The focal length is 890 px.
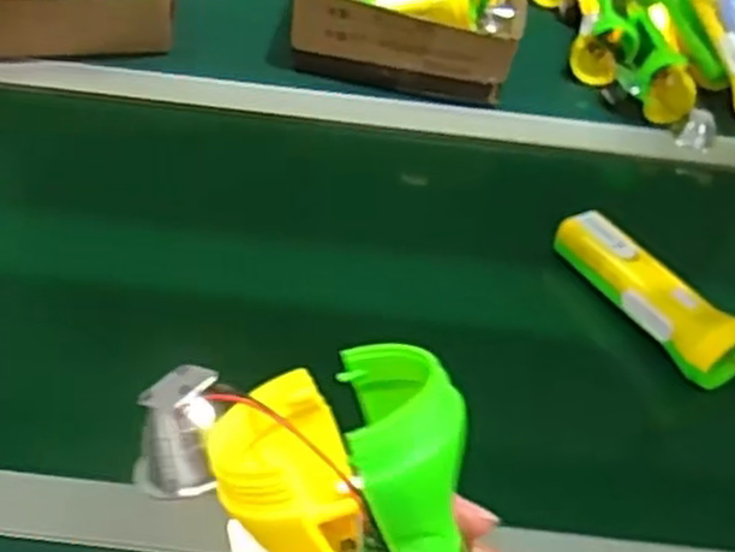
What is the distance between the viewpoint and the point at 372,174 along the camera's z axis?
1076 mm

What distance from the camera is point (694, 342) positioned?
642 millimetres

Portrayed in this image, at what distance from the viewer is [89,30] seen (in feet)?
2.69

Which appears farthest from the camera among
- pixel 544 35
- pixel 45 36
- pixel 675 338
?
pixel 544 35

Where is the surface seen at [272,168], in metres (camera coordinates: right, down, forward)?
(-0.121, -0.134, 1.117)

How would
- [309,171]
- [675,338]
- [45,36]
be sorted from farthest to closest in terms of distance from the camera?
1. [309,171]
2. [45,36]
3. [675,338]

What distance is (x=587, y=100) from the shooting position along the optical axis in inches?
35.22

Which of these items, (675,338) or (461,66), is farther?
(461,66)

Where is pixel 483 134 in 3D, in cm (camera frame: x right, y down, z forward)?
(10.7, -13.3, 85.0)

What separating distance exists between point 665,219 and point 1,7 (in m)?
0.70

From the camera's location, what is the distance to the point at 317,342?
1.24 metres

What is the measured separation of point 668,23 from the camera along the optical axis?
93.2 centimetres

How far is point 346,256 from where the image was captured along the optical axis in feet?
3.75

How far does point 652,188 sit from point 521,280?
0.20m

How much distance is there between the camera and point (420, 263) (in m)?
1.11

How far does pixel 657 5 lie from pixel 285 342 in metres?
0.64

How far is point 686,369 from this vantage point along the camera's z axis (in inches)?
25.44

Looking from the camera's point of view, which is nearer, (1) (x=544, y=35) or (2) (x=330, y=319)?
(1) (x=544, y=35)

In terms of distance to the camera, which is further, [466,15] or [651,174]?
[651,174]

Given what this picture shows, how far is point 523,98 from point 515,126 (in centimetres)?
9.1

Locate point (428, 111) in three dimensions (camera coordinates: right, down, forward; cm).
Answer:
(5.7, -15.7, 86.3)

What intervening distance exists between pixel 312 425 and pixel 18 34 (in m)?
0.68

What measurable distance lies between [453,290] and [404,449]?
0.92 m
